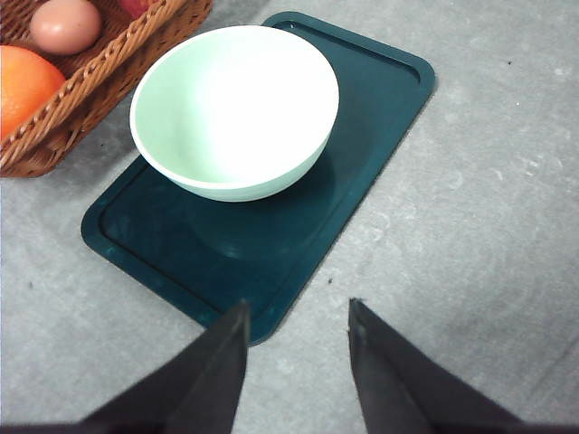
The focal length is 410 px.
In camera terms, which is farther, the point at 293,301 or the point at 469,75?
the point at 469,75

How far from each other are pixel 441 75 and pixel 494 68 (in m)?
0.044

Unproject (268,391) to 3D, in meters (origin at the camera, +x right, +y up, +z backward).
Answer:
(-0.017, -0.104, -0.243)

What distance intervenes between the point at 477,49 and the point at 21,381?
1.374 ft

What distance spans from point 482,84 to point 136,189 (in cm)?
28.6

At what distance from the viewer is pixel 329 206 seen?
0.955ft

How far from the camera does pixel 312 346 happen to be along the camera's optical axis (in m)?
0.253

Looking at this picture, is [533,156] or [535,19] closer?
[533,156]

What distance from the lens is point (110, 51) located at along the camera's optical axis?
29.7cm

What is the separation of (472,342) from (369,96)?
198mm

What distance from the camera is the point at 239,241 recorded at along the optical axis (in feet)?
0.934

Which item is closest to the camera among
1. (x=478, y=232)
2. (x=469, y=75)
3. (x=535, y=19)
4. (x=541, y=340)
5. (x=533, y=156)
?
(x=541, y=340)

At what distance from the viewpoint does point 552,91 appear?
0.325m

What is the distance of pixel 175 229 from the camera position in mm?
293

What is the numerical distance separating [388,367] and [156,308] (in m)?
0.219

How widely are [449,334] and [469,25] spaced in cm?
27.2

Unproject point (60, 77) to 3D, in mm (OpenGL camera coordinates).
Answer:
(-175, 102, -303)

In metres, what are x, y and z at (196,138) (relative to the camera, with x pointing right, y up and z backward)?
(-0.076, 0.058, -0.308)

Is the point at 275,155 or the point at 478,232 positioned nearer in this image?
the point at 478,232

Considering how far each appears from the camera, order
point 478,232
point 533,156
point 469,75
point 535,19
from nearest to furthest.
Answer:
1. point 478,232
2. point 533,156
3. point 469,75
4. point 535,19

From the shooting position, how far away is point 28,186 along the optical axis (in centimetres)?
32.2

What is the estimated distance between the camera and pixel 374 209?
291 millimetres

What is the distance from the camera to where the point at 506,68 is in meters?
0.339
